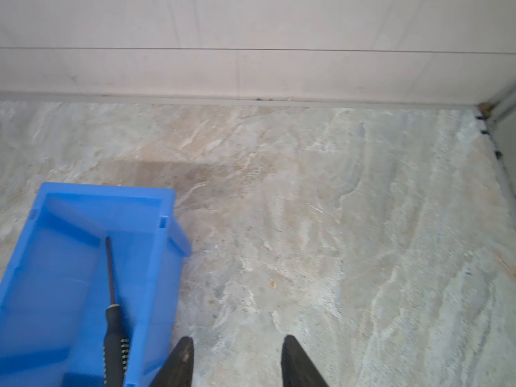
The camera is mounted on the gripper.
[request] Is the tool tip left of the bin at pixel 36,359? Reply YES or NO.
[reply] NO
[request] In the end effector's frame, what displacement reaches the screwdriver at pixel 117,344, in centimetres?
[reply] 14.5 centimetres to the left, 16.6 centimetres down, 11.2 centimetres forward
[request] Along the gripper's pointing direction, how far is the fingertip plane from the bin at pixel 36,359, in centimetres?
[reply] about 8.9 centimetres
